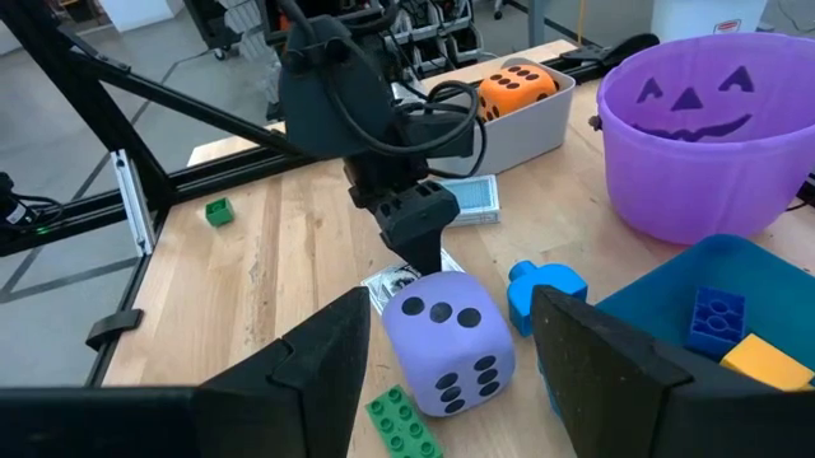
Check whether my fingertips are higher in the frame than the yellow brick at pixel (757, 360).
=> Yes
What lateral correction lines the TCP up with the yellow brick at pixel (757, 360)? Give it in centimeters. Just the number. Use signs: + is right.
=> 22.0
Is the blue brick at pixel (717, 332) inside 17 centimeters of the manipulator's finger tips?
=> No
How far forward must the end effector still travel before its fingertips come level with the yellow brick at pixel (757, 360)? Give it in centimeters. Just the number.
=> 12.7
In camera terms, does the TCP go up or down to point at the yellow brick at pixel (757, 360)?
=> down
